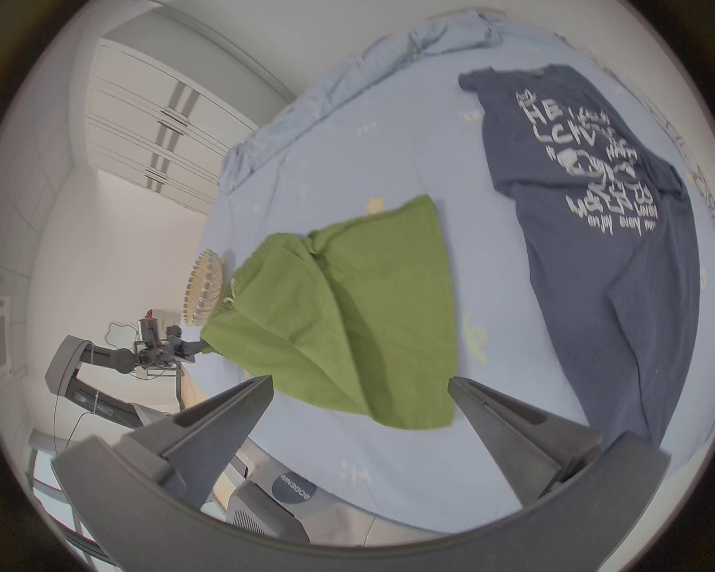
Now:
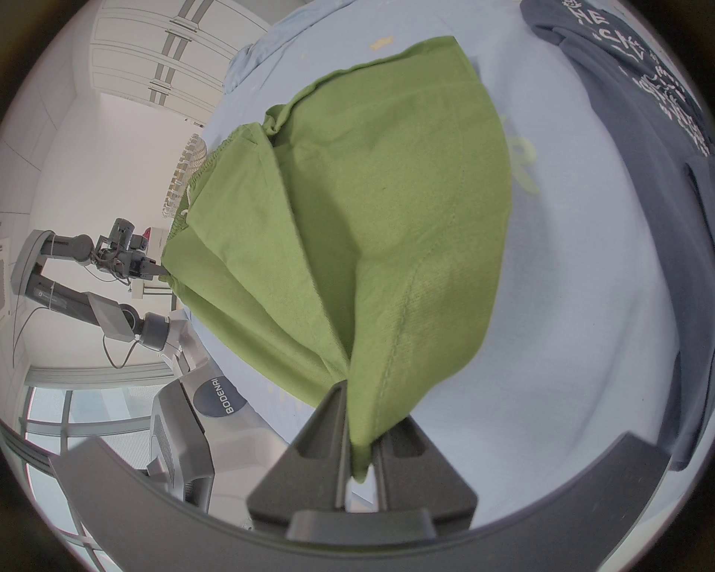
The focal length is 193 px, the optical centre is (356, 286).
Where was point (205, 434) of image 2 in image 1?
[295, 516]
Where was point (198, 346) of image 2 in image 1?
[253, 450]
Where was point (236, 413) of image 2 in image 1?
[312, 497]
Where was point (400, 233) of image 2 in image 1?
[419, 394]
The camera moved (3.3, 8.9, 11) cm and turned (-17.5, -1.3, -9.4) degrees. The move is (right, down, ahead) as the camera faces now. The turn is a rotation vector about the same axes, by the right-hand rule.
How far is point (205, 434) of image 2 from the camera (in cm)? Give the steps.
Same point in image 1: (295, 516)
Lens distortion: too large to triangulate
Depth ≈ 14.3 cm
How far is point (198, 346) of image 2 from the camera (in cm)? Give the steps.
Same point in image 1: (253, 450)
Lens distortion: too large to triangulate
Depth ≈ 28.8 cm
